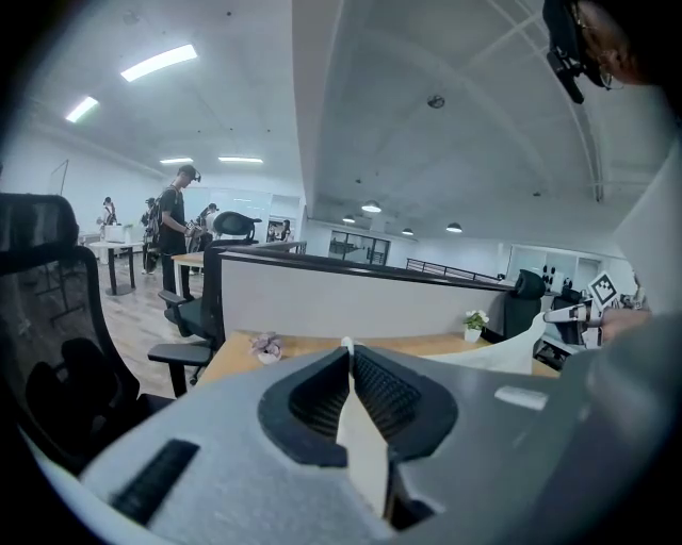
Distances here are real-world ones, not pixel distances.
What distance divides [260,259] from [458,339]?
2.885 ft

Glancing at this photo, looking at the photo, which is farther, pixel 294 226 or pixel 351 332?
pixel 294 226

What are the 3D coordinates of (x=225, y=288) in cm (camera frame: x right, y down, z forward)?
(-38.1, 6.3, 43.2)

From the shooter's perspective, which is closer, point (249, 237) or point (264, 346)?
point (264, 346)

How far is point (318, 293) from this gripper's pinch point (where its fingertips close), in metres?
0.405

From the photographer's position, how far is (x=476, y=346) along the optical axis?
22.12 inches

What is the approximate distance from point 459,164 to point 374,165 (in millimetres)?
2134

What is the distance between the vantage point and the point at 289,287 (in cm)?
47.9

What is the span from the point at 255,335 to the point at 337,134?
153.38 inches

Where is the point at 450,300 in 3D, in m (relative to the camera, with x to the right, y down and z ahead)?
(0.462, 0.144, 0.644)

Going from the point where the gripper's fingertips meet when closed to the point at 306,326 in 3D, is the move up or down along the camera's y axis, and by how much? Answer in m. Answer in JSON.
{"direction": "down", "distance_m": 0.140}

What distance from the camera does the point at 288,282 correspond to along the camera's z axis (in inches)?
18.68

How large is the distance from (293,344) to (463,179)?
5.091m

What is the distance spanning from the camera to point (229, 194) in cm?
402.8

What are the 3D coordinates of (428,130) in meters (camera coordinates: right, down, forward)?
(1.520, -2.584, 2.245)

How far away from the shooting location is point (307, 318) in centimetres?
51.0

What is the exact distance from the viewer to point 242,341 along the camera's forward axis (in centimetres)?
41.4

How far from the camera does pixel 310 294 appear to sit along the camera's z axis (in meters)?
0.497

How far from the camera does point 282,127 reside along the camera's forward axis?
284.2 centimetres

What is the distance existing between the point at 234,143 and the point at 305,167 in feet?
10.380

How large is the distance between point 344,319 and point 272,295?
9.97 inches

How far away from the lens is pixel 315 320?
0.518 meters

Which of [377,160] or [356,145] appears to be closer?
[356,145]

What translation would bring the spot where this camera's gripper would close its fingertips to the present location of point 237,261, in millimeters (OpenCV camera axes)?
(-338, -76, 318)

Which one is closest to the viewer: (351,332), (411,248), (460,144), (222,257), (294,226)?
(222,257)

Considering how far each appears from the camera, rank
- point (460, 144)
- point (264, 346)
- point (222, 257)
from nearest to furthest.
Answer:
point (264, 346), point (222, 257), point (460, 144)

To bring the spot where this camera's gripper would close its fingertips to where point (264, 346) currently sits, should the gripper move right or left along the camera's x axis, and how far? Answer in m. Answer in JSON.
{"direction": "left", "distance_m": 0.204}
